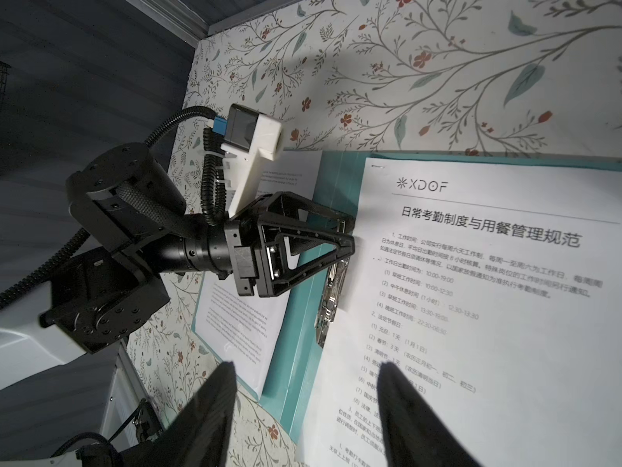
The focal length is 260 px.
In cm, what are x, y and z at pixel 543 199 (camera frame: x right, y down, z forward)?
(16.3, -2.2, 18.6)

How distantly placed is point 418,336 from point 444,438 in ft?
0.593

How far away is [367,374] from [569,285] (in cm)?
16.7

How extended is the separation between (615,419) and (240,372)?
0.354m

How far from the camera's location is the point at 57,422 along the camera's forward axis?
0.621 metres

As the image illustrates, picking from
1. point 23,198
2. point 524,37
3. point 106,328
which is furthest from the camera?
point 23,198

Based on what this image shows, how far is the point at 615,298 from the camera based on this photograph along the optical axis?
161 mm

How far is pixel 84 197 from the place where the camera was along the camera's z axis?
18.7 centimetres

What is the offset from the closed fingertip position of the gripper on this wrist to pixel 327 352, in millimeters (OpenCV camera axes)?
(20, 70, 186)

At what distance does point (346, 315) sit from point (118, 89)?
0.629m

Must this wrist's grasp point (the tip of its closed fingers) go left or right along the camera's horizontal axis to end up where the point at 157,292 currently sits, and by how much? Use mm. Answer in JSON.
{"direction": "left", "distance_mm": 142}

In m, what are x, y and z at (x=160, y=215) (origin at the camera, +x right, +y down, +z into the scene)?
(-0.123, -0.014, 0.211)

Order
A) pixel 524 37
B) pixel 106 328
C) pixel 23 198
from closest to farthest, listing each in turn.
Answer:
pixel 524 37 < pixel 106 328 < pixel 23 198

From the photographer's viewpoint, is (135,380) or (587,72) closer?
(587,72)

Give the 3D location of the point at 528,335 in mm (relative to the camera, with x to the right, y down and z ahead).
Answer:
(150, 66, 184)

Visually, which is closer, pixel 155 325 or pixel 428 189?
pixel 428 189

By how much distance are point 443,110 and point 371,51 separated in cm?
11.5

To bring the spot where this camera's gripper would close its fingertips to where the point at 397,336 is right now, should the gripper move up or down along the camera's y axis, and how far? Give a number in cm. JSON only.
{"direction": "down", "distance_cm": 3.9}

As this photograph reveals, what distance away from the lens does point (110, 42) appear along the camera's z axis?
509 millimetres

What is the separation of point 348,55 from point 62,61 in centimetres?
53.6

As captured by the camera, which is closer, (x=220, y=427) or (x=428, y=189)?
(x=220, y=427)

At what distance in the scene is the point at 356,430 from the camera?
25.3 cm

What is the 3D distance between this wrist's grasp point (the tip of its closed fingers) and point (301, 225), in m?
0.133

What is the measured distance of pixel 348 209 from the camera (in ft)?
0.944

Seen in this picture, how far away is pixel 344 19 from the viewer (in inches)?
12.57

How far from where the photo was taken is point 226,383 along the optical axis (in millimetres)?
86

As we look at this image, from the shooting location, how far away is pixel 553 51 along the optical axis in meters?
0.192
